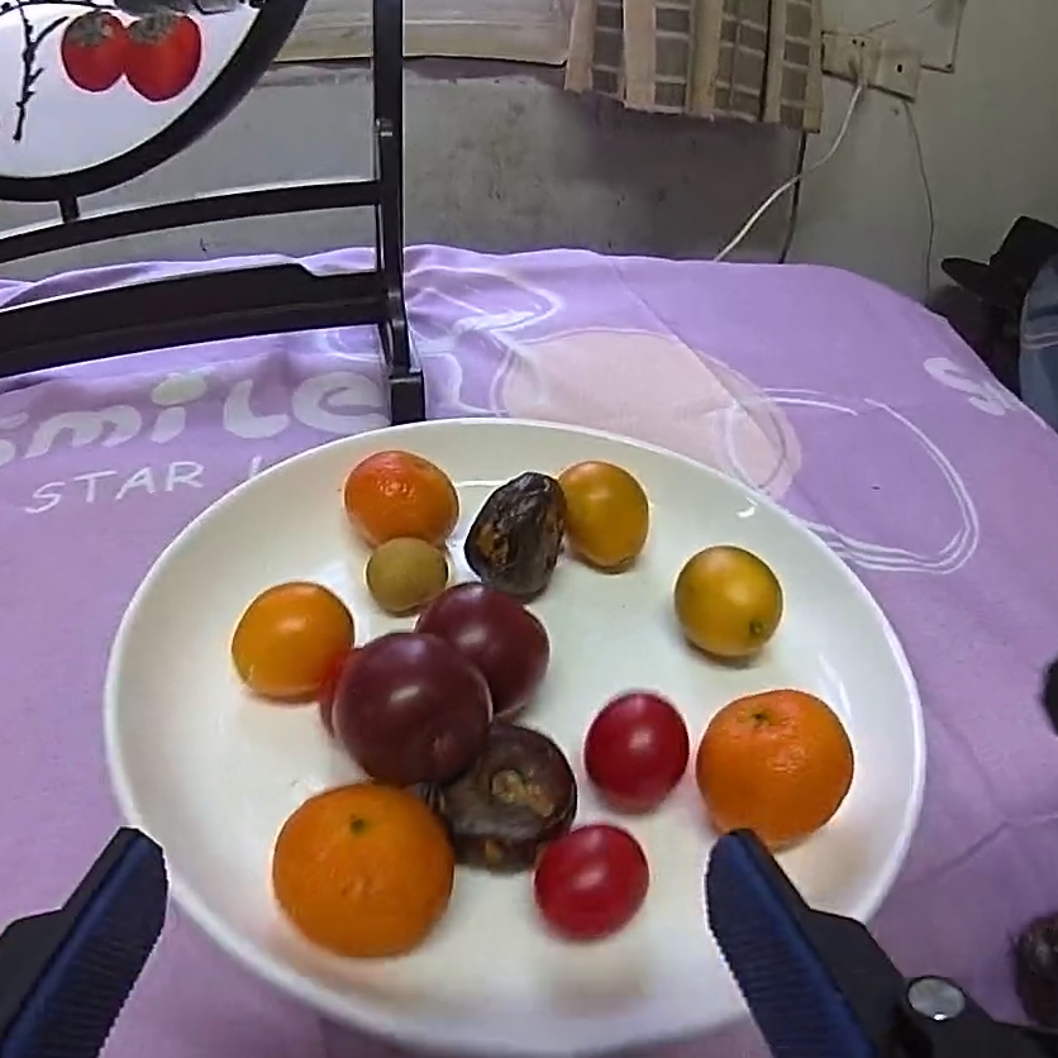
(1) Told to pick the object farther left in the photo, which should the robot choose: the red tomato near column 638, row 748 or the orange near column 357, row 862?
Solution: The orange.
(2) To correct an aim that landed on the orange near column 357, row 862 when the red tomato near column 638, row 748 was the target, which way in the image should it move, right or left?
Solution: Right.
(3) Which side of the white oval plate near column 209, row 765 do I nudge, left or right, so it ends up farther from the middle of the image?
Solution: Right.
